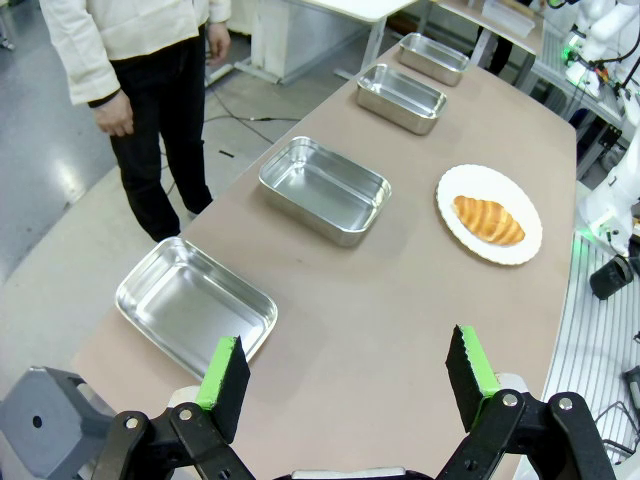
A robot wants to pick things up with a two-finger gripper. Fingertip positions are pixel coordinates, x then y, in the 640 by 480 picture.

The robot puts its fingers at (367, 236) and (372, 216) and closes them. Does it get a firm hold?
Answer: No

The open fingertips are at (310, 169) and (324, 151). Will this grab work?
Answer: Yes

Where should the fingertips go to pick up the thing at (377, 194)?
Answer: [[358, 221], [381, 231]]

